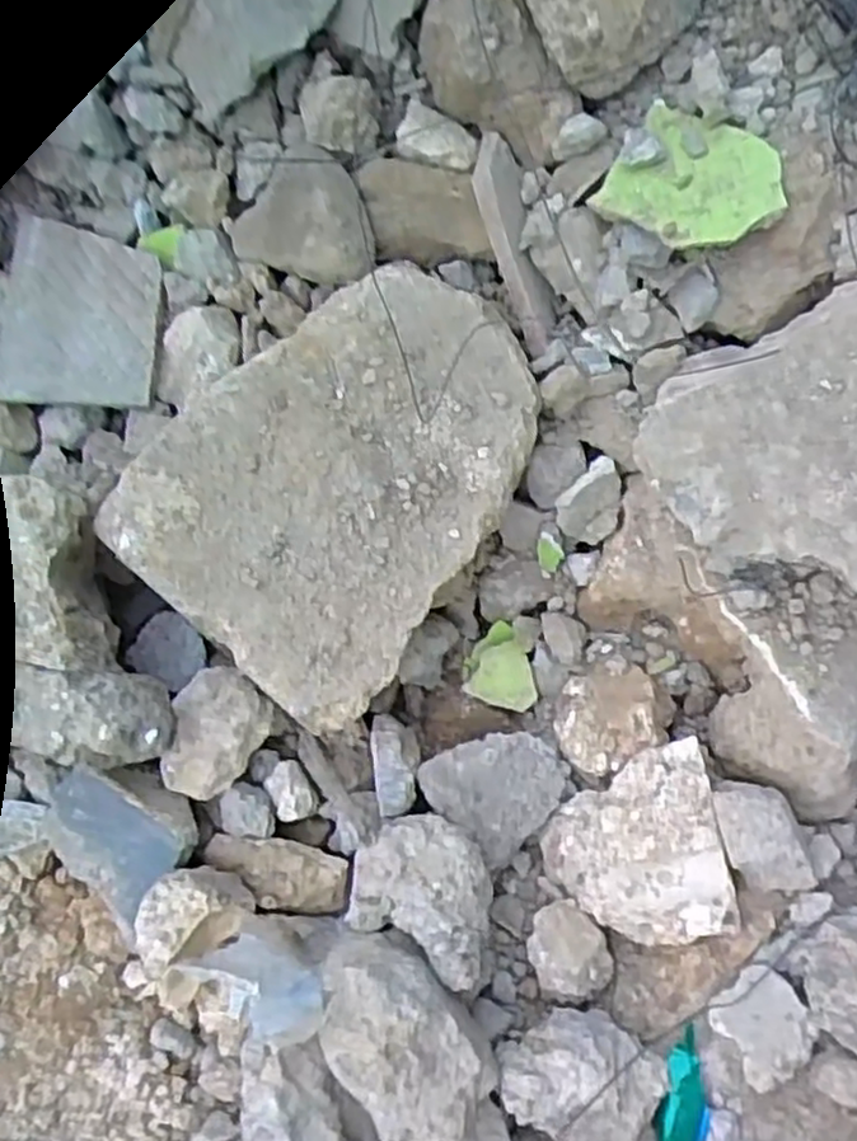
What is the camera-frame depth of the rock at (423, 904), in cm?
36.9
